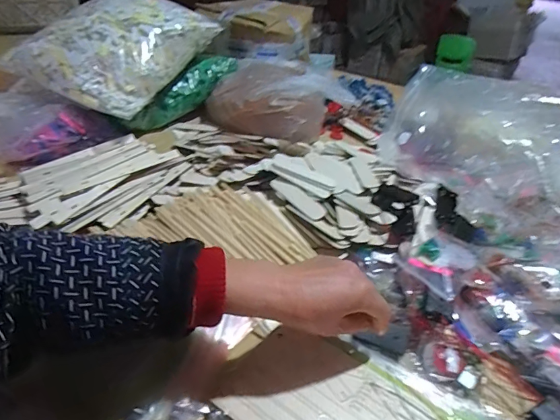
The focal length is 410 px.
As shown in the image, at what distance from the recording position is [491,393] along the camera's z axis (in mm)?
432

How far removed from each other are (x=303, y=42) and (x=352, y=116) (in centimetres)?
31.6

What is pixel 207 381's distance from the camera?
1.288 ft

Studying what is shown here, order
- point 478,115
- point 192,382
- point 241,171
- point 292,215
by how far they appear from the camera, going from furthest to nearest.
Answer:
1. point 478,115
2. point 241,171
3. point 292,215
4. point 192,382

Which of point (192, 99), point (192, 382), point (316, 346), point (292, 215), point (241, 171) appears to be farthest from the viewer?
point (192, 99)

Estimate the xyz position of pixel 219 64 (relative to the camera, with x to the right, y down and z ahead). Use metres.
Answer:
(-0.134, -0.322, 0.900)

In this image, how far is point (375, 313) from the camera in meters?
0.387

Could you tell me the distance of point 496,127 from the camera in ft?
2.390

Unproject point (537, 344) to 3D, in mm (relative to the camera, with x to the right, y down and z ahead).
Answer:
(280, 146, 443)

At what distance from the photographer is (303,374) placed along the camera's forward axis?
1.340 feet

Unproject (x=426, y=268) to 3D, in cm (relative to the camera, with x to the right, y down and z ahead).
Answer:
(17.6, 7.0, 48.9)

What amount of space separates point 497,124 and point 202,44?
592 millimetres

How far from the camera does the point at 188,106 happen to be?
86.8 centimetres

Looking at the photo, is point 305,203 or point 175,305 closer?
point 175,305

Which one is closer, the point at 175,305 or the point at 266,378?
the point at 175,305

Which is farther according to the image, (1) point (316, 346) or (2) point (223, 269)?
(1) point (316, 346)

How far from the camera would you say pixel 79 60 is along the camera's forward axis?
27.93 inches

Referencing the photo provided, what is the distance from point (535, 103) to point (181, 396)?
0.727m

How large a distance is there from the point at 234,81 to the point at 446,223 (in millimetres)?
522

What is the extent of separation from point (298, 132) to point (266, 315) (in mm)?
550

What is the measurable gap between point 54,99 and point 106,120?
8.7 centimetres

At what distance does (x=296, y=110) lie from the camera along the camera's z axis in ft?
2.673

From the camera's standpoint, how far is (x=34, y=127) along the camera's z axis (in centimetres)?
66.8
